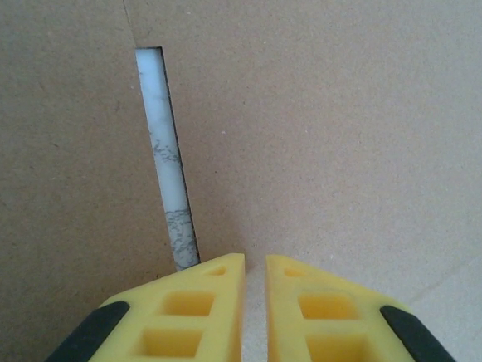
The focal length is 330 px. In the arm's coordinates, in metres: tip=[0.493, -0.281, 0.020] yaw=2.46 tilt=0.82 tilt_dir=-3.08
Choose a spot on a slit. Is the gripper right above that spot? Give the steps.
Slit: at (167, 163)
Going straight down, the gripper lands at: (244, 266)
Offset right in the image ≈ -0.024 m
Offset up in the image ≈ 0.032 m
Image right, in the arm's axes = (cos(yaw), sin(yaw)) = (cos(2.46), sin(2.46)) = (-0.777, 0.630)
Image up, in the arm's axes = (-sin(yaw), cos(yaw)) = (-0.630, -0.777)
Move = offset right × image right + offset up × image up = -0.024 × (-0.777, 0.630) + 0.032 × (-0.630, -0.777) = (-0.002, -0.040) m
New position = tip + move = (0.493, -0.281) + (-0.002, -0.040) = (0.491, -0.321) m
Length of the move = √((-0.002)² + (-0.040)²) = 0.040 m
Lined up (within 0.02 m)? 0.040 ≥ 0.02, so no
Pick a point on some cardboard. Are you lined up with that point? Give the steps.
Cardboard: at (337, 122)
Going straight down, the gripper lands at: (244, 266)
Offset right in the image ≈ 0.042 m
Offset up in the image ≈ 0.048 m
Image right, in the arm's axes = (cos(yaw), sin(yaw)) = (cos(2.46), sin(2.46)) = (-0.777, 0.630)
Image up, in the arm's axes = (-sin(yaw), cos(yaw)) = (-0.630, -0.777)
Move = offset right × image right + offset up × image up = 0.042 × (-0.777, 0.630) + 0.048 × (-0.630, -0.777) = (-0.063, -0.011) m
New position = tip + move = (0.493, -0.281) + (-0.063, -0.011) = (0.430, -0.292) m
Length of the move = √((-0.063)² + (-0.011)²) = 0.064 m
Lined up (within 0.02 m)? 0.064 ≥ 0.02, so no
